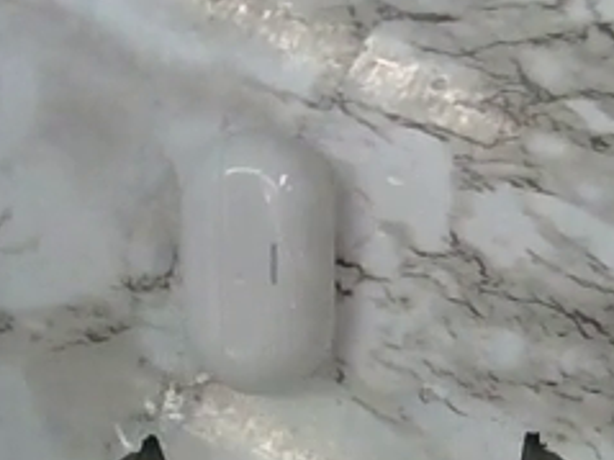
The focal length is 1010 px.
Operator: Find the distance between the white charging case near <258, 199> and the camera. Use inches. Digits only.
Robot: 10.0
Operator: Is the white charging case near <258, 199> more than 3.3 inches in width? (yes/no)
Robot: No
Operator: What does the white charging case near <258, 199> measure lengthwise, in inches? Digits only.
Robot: 2.6
